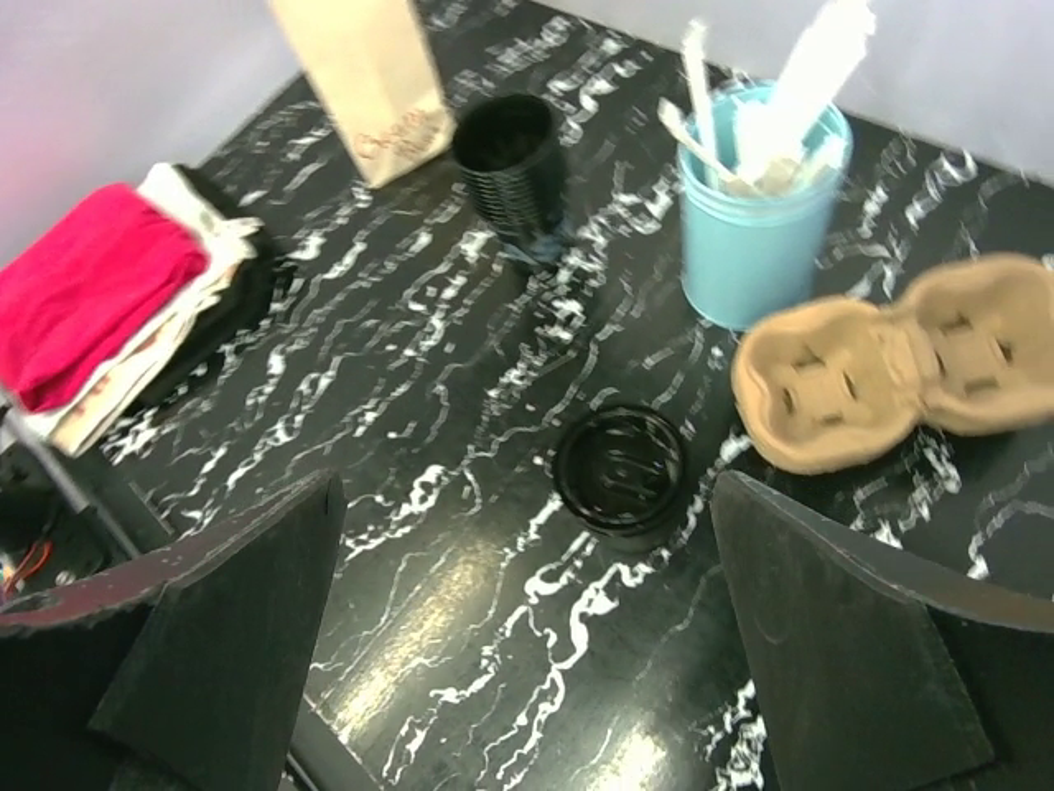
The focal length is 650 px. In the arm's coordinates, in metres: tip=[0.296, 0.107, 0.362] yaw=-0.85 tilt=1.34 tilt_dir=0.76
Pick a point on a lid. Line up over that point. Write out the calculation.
Lid: pixel (620, 457)
Going straight down, the gripper lands at: (633, 645)
Error right in the image ~ 0.005 m (measured in the arm's xy plane; from this camera angle, the point appears left of the landing spot)
Error up in the image ~ 0.114 m
Image right, in the arm's axes = (cos(yaw), sin(yaw)) = (cos(-0.85), sin(-0.85)) = (0.660, -0.751)
Image up, in the arm's axes = (-sin(yaw), cos(yaw)) = (0.751, 0.660)
Move = error right * image right + error up * image up = 0.005 * (0.660, -0.751) + 0.114 * (0.751, 0.660) = (0.089, 0.071) m
New position = tip + move = (0.296, 0.107) + (0.089, 0.071) = (0.385, 0.178) m
Distance to move = sqrt(0.089**2 + 0.071**2) = 0.114 m
Lined up to begin with (within 0.02 m)? 0.114 >= 0.02, so no
